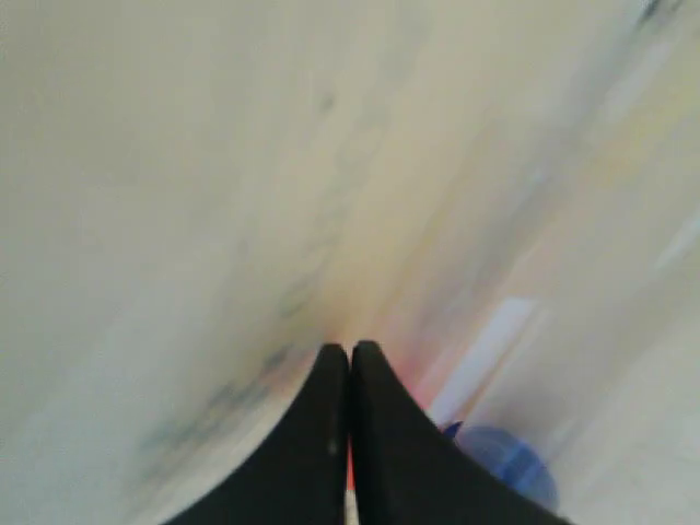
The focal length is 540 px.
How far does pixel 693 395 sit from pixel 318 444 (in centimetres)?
10.7

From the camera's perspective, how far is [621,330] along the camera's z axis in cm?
13.6

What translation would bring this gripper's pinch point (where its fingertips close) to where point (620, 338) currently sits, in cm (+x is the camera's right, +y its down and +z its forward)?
(6.9, -0.7, 1.6)

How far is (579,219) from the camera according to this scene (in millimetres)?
126

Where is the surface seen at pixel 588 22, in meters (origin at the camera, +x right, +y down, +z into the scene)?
(0.048, -0.043, 0.108)

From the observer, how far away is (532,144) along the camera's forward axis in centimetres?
12.2

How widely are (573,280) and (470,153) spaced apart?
0.041 m

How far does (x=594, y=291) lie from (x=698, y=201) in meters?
0.031

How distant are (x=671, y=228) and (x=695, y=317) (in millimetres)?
24

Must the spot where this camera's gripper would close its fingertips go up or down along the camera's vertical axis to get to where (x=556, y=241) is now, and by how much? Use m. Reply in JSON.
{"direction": "up", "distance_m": 0.032}

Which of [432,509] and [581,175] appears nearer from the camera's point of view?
[432,509]

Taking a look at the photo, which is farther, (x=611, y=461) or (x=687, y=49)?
(x=611, y=461)

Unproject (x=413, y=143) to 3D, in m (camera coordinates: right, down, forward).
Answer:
(0.015, -0.022, 0.122)

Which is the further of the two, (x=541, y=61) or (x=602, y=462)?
(x=602, y=462)

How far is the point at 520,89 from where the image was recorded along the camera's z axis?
0.117m

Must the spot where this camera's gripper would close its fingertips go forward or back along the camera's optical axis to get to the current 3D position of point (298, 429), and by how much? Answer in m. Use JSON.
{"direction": "back", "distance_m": 0.038}

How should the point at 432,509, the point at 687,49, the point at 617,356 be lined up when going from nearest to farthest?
1. the point at 432,509
2. the point at 687,49
3. the point at 617,356

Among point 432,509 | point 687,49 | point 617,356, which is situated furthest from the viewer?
point 617,356

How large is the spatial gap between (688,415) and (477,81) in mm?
100

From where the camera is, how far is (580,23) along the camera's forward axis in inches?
4.26

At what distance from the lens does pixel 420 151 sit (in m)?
0.123

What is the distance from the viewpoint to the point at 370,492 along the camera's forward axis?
7.5 cm

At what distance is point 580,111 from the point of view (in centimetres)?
11.6

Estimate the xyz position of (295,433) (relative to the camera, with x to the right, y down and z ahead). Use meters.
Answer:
(-0.008, 0.029, 0.081)

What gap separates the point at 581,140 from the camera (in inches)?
4.66

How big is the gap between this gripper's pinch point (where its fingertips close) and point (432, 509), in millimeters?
59
